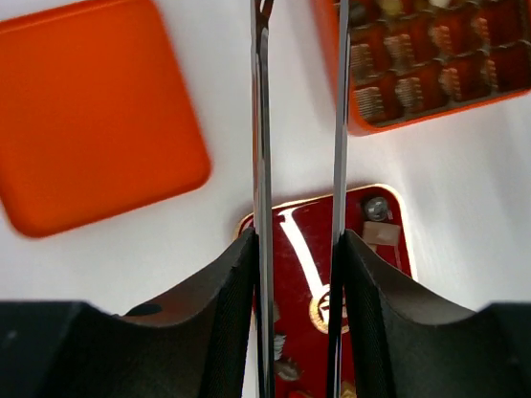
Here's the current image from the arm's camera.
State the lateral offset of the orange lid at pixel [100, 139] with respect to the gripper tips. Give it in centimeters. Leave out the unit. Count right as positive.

-18.3

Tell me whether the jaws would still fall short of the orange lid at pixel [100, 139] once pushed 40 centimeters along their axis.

no

